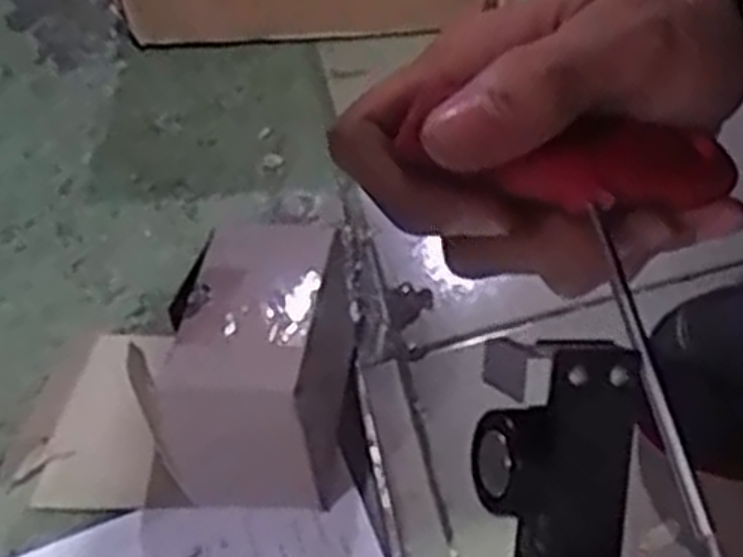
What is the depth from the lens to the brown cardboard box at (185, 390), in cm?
54.6
